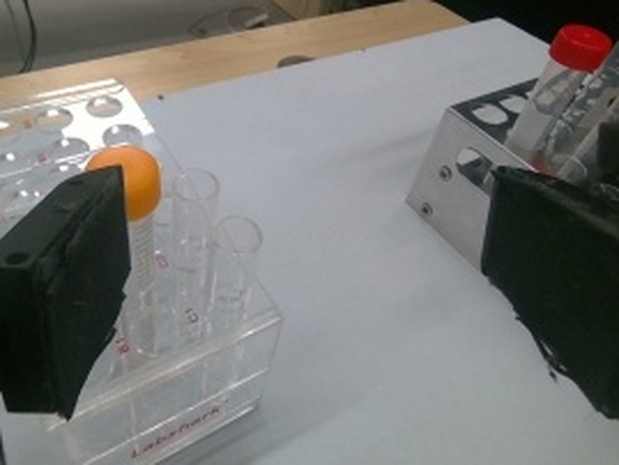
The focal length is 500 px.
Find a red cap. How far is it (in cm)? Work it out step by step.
Position in the image: (583, 44)
Edges: (556, 35), (604, 59)
Size in the image = √((604 − 556)² + (59 − 35)²) = 54 px
Real size ≈ 2.1 cm
Distance from the camera = focal length × real size ÷ size in the image = 500 × 2.1 ÷ 54 = 19.4 cm
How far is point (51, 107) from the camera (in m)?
0.235
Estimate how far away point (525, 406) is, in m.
0.229
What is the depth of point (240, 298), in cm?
16.9
